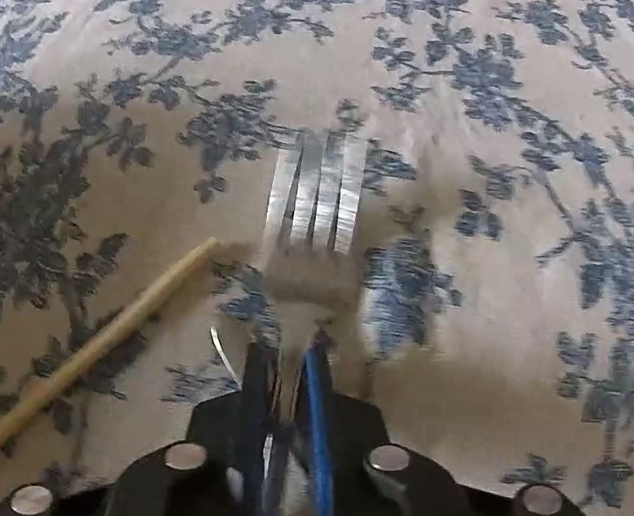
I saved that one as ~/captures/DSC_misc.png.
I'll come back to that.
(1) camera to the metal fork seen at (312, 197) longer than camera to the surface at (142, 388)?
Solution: yes
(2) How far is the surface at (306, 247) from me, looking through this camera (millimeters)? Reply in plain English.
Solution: 152 mm.
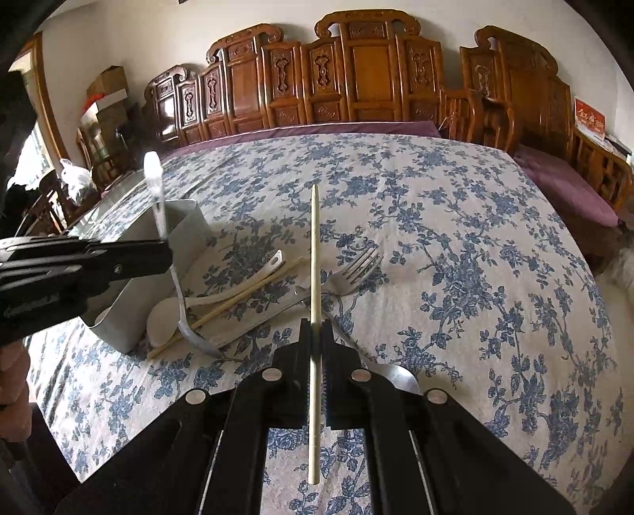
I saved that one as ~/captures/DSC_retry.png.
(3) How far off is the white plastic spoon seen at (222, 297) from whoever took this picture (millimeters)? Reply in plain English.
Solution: About 231 mm.
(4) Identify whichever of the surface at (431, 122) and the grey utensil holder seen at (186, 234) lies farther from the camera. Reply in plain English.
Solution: The surface at (431, 122), I'd say.
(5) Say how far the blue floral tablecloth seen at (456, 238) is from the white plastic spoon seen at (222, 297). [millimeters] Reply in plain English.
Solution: 263 mm
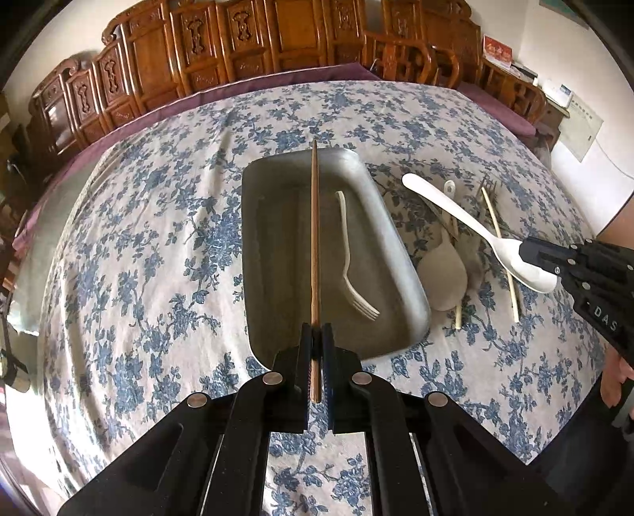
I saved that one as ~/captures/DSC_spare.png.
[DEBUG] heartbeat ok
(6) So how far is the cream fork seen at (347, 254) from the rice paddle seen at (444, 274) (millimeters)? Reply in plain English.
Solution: That's roughly 96 mm.
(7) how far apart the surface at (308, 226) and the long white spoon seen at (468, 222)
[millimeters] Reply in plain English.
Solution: Roughly 157 mm in a straight line.
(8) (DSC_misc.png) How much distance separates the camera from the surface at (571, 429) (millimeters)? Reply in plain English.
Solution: 126 mm or so.
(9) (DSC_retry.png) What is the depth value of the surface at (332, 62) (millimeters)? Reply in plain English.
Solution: Approximately 893 mm.
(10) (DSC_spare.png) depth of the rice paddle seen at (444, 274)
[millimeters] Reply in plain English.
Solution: The depth is 210 mm.
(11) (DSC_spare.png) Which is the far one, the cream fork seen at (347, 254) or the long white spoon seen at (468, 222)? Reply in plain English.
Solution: Farther: the cream fork
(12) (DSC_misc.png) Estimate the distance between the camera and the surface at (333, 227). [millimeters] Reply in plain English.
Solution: Roughly 156 mm from the viewpoint.
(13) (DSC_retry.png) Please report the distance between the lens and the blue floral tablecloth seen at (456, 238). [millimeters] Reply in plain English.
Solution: Close to 246 mm.
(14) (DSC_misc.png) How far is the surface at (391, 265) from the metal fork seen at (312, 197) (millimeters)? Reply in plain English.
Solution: I'd say 35 mm.
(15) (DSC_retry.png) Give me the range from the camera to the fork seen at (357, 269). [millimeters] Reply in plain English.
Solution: Somewhere near 236 mm.
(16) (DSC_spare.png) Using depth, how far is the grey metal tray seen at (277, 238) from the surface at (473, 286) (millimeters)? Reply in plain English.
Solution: Just about 212 mm.
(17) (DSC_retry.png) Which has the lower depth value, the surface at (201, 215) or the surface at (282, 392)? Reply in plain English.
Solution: It's the surface at (282, 392).
